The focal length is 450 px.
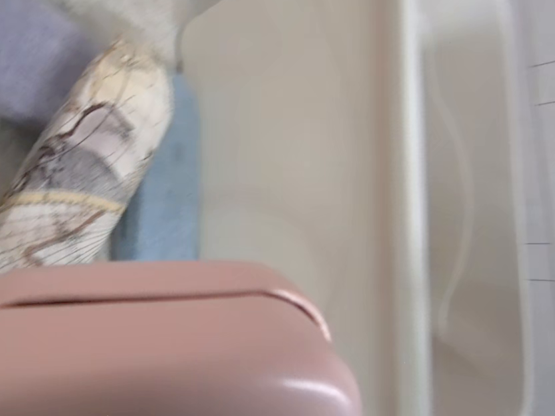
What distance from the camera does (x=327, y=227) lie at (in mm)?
278

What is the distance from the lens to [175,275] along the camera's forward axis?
0.229 feet

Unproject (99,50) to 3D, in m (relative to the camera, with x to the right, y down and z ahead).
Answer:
(-0.103, -0.088, 0.246)

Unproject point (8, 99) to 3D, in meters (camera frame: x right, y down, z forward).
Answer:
(-0.141, -0.055, 0.208)

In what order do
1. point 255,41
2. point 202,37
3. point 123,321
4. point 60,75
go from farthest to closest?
point 202,37 → point 255,41 → point 60,75 → point 123,321

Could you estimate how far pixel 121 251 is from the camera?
0.866 feet

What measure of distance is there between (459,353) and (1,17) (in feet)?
1.350

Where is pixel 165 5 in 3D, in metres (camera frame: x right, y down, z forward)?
(-0.087, -0.151, 0.343)

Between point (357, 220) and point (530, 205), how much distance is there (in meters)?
0.371

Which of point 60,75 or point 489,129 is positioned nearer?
point 60,75

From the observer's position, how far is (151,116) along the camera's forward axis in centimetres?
24.3

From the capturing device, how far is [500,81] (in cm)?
46.6

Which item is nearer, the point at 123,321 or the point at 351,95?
the point at 123,321

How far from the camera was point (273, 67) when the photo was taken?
306 millimetres

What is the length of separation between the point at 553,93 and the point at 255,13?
35.5 cm

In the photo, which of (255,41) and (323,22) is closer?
(323,22)

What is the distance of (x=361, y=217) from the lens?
26.6cm

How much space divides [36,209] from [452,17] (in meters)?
0.379

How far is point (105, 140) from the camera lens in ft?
0.730

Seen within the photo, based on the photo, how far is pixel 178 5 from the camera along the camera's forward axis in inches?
14.01

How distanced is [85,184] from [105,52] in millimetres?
68

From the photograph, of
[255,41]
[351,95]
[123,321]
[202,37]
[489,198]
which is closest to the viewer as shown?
[123,321]

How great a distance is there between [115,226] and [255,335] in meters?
0.222
